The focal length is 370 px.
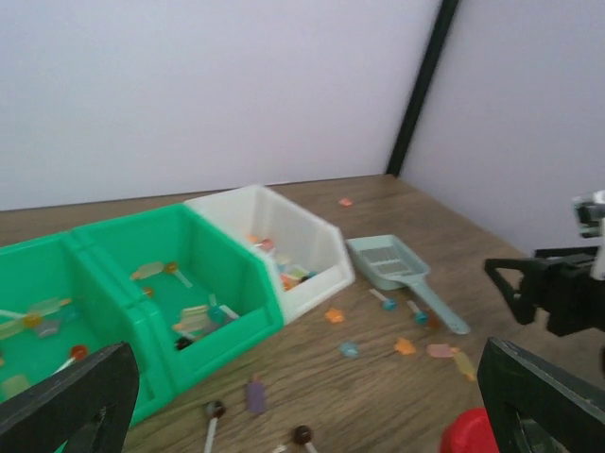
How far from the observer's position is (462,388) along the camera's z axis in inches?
14.74

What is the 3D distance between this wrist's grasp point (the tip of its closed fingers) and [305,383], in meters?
0.272

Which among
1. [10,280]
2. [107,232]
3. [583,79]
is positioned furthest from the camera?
[583,79]

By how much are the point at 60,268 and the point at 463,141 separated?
0.755 metres

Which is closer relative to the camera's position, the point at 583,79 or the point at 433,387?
the point at 433,387

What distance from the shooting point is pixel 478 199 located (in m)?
0.777

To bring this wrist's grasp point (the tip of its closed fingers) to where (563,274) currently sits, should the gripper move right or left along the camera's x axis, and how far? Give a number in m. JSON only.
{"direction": "right", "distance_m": 0.226}

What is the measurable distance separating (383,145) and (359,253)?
0.447m

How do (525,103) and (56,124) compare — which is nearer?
(56,124)

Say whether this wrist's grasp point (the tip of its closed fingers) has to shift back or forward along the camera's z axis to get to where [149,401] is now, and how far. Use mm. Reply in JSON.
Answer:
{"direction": "forward", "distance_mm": 169}

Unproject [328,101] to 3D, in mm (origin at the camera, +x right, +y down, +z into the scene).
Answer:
(43, -252, 725)

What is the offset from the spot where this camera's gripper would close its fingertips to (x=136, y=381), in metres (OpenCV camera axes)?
(-0.045, 0.005, 0.000)

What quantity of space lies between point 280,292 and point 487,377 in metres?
0.284

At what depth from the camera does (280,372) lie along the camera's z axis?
1.145ft

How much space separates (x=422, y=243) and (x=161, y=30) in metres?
0.507

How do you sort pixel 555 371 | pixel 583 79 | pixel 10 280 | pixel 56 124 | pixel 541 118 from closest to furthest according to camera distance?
pixel 555 371
pixel 10 280
pixel 56 124
pixel 583 79
pixel 541 118

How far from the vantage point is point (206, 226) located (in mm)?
401

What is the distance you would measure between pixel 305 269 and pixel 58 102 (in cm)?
38.8

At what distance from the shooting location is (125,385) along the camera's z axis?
0.089m

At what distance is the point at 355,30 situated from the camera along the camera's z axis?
2.212 ft

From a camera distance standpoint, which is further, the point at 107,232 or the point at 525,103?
the point at 525,103

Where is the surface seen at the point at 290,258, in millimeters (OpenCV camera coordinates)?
(-21, 38, 495)

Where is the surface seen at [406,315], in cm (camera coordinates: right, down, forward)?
(12.4, 10.6, 45.7)

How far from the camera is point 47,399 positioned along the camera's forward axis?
6.4 cm

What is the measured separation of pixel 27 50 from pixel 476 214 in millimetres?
798

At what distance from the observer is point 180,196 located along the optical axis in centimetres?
59.9

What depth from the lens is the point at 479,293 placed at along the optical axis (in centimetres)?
53.0
